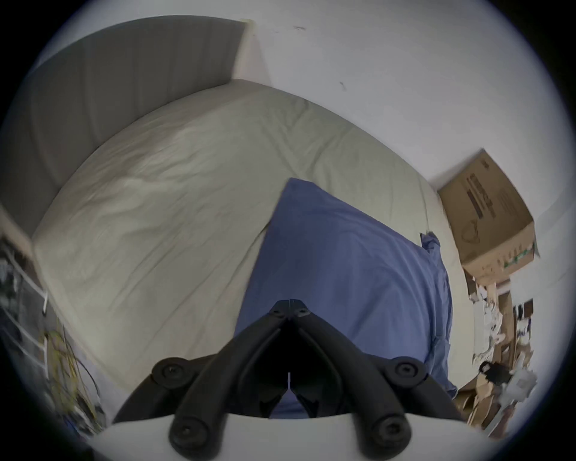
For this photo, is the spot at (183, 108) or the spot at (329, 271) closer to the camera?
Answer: the spot at (329, 271)
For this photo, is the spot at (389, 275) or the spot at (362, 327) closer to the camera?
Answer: the spot at (362, 327)
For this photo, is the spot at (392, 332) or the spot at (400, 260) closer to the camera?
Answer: the spot at (392, 332)
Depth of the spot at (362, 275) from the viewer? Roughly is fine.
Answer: 0.31 m
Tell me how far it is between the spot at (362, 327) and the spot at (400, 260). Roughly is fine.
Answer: 0.22 m
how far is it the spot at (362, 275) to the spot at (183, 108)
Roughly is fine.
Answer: 0.75 m
